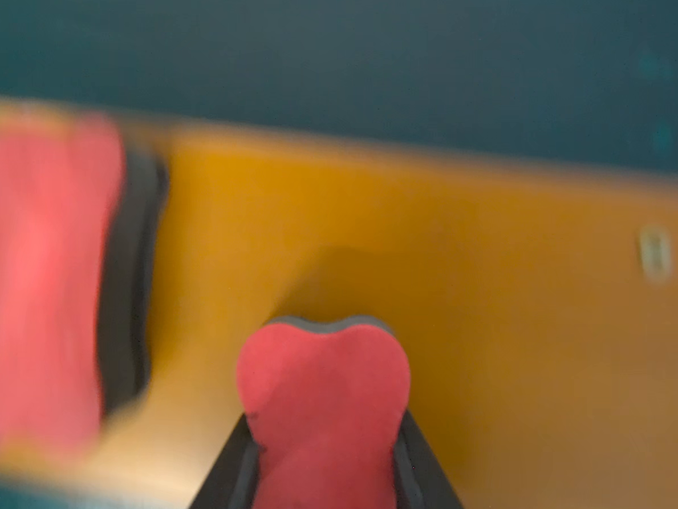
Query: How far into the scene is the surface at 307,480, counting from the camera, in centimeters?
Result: 8.0 cm
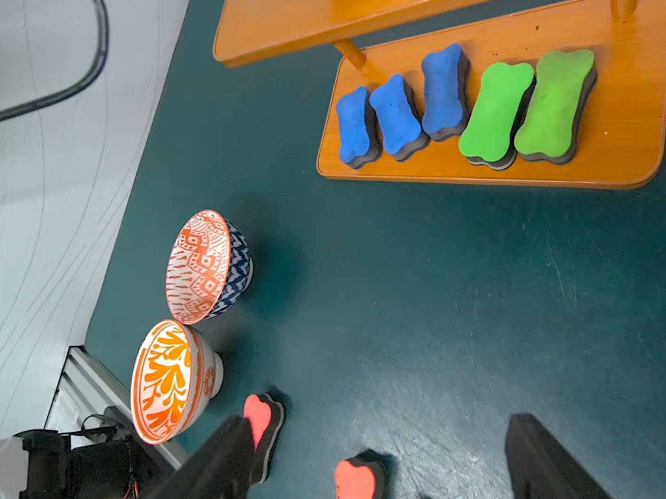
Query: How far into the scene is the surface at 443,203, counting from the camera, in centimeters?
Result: 30.2 cm
